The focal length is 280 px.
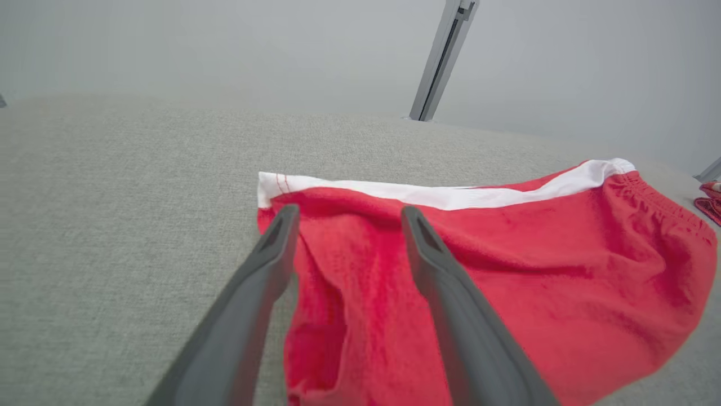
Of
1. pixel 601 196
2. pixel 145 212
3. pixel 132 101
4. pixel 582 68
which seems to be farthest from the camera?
pixel 582 68

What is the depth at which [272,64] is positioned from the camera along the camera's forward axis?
23.07 inches

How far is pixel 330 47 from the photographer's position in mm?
572

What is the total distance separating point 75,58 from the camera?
54.3 centimetres

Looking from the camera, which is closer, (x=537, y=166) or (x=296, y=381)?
(x=296, y=381)

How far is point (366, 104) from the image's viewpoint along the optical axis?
2.175ft

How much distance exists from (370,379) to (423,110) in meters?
0.66

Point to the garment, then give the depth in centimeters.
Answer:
(506, 277), 17.8 centimeters

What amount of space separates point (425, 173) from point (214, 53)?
0.54 metres

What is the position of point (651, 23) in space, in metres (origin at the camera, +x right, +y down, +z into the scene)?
(0.657, -0.390, 0.575)

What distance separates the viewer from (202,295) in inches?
5.82

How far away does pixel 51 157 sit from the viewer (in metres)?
0.21

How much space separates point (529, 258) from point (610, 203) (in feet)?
0.35

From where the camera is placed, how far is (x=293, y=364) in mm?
125

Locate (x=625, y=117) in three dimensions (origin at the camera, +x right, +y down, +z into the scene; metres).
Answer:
(0.731, -0.220, 0.730)

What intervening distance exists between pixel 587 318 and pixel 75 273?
11.54 inches

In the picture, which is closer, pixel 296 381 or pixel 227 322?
pixel 227 322

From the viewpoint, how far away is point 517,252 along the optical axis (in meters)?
0.19
